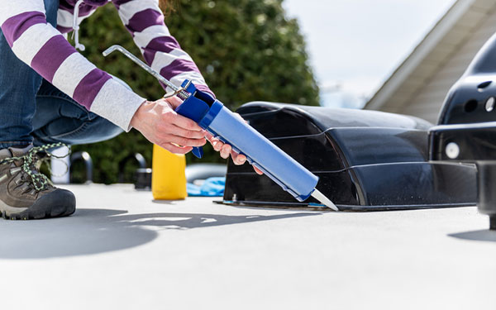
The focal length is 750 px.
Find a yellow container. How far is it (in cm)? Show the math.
Position in the image: (168, 175)
Endpoints: (162, 148), (171, 199)
Apparent size = √((171 − 162)² + (199 − 148)²) = 52 px
True size ≈ 13.5 cm
Depth = focal length × true size / apparent size = 750 × 13.5 / 52 = 194.7 cm
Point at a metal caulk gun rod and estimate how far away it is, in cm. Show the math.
Position in the image: (141, 65)
Endpoints: (110, 46), (180, 89)
Apparent size = √((180 − 110)² + (89 − 46)²) = 82 px
True size ≈ 14.2 cm
Depth = focal length × true size / apparent size = 750 × 14.2 / 82 = 129.9 cm
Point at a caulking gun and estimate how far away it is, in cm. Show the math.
Position in the image: (239, 136)
Endpoints: (113, 45), (336, 209)
Apparent size = √((336 − 113)² + (209 − 45)²) = 277 px
True size ≈ 47.5 cm
Depth = focal length × true size / apparent size = 750 × 47.5 / 277 = 128.6 cm
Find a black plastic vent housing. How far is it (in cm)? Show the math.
Position in the image: (350, 161)
Endpoints: (229, 164), (474, 176)
Apparent size = √((474 − 229)² + (176 − 164)²) = 245 px
True size ≈ 50.7 cm
Depth = focal length × true size / apparent size = 750 × 50.7 / 245 = 155.2 cm
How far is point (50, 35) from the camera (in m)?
1.292
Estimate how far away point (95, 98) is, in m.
1.277
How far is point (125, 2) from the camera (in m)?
1.640
